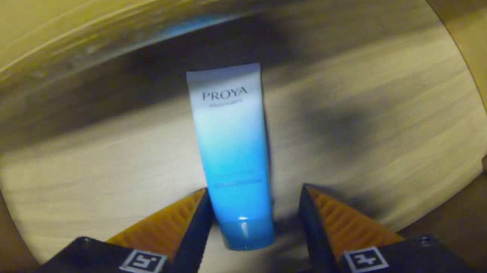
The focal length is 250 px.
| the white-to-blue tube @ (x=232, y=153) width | 0.04 m |
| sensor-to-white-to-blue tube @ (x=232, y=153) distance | 0.14 m |
